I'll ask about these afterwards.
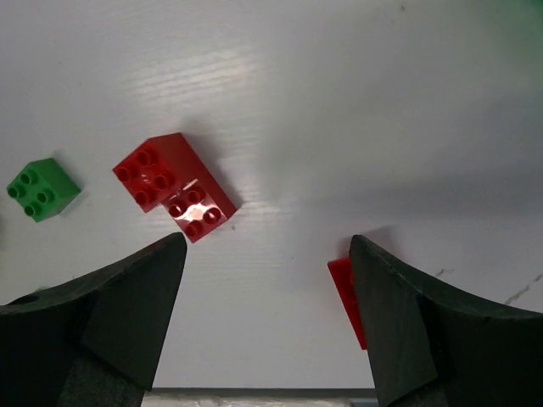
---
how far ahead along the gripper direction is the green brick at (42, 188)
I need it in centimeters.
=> 6.7 centimetres.
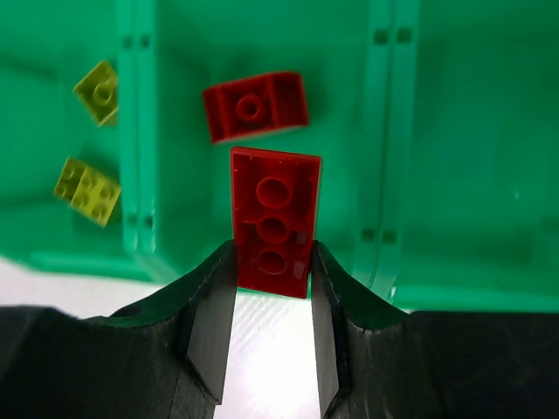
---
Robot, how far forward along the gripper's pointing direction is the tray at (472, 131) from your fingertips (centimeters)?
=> 9.6 centimetres.
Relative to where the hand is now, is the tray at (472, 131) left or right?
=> Right.
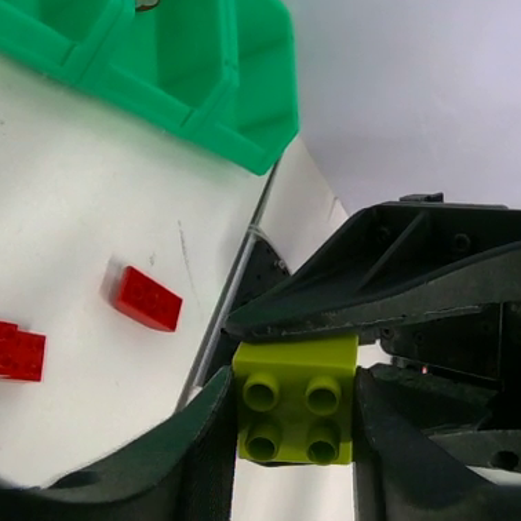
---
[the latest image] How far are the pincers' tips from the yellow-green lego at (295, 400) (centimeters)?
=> 1.1 centimetres.
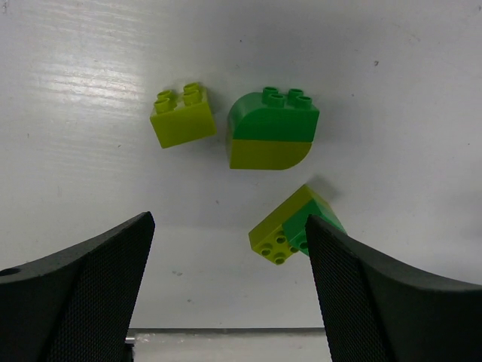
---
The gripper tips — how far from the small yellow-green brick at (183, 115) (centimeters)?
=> 5.9 centimetres.
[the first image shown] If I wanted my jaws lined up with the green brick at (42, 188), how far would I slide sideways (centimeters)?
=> Left: 15.5 centimetres.
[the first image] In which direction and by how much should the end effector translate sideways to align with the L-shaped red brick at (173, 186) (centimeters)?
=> Left: 5.3 centimetres.
